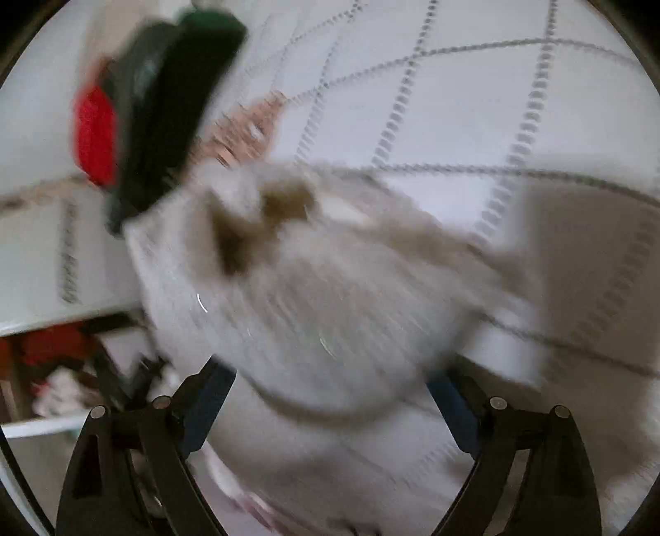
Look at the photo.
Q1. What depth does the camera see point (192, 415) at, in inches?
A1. 2.7 in

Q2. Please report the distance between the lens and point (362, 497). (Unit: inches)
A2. 5.6 in

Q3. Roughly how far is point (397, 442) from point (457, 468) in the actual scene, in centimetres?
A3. 3.9 cm

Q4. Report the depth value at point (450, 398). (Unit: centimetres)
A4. 8.0 cm

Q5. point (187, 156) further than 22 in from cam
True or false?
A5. False

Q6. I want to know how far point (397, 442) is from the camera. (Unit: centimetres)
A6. 11.6 cm

